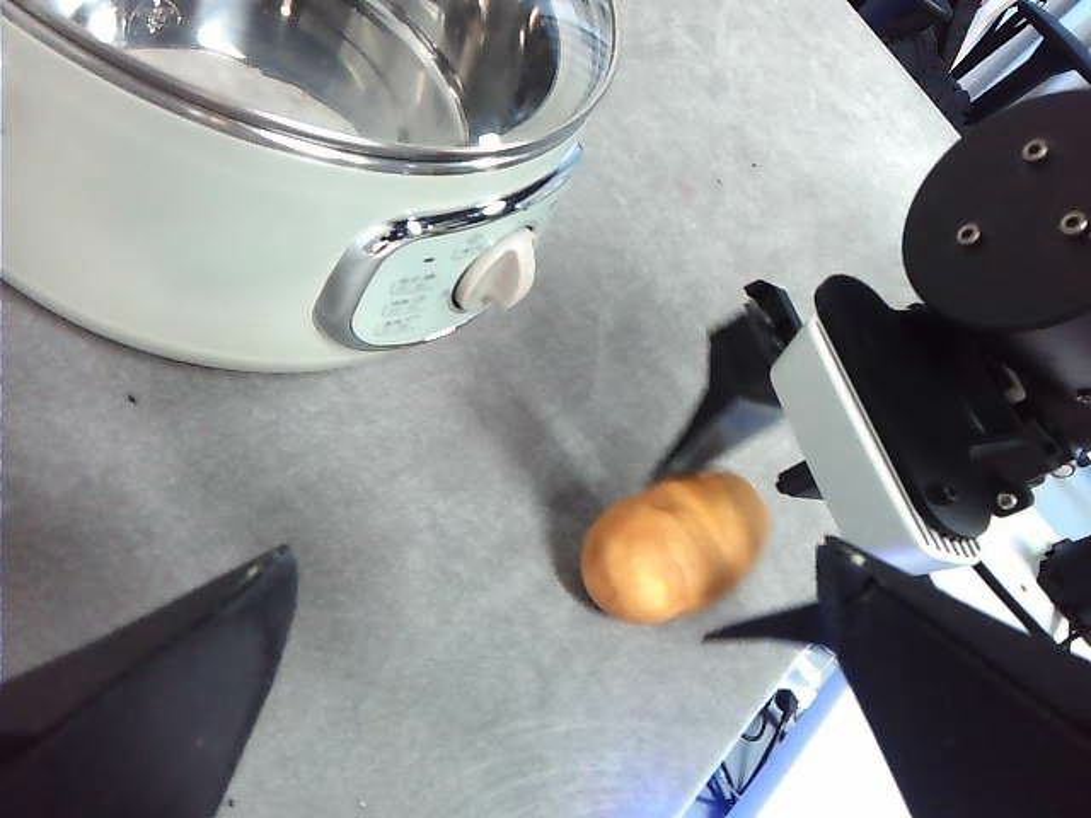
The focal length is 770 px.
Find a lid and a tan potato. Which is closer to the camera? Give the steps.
Lid: pixel (421, 80), depth ~ 38.3 cm
Tan potato: pixel (679, 541), depth ~ 32.8 cm
Depths: 32.8 < 38.3
Closer: tan potato
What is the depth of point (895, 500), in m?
0.21
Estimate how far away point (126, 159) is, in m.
0.21
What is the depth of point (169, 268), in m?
0.24
